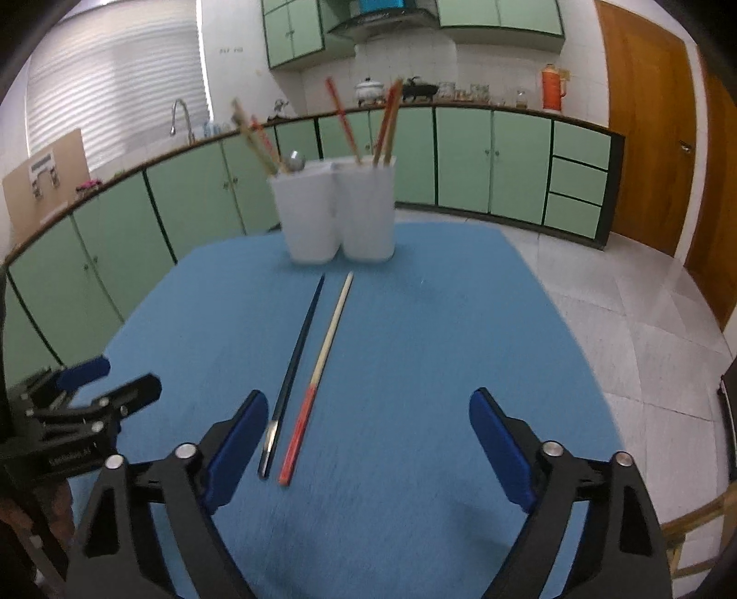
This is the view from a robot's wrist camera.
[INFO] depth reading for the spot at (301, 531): 12.6 centimeters
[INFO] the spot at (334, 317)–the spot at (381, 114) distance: 187.5 centimeters
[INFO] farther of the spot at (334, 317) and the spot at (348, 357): The spot at (334, 317)
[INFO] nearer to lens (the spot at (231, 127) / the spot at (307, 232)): The spot at (307, 232)
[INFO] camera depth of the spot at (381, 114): 156.9 centimeters
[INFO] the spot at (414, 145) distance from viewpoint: 161.4 centimeters
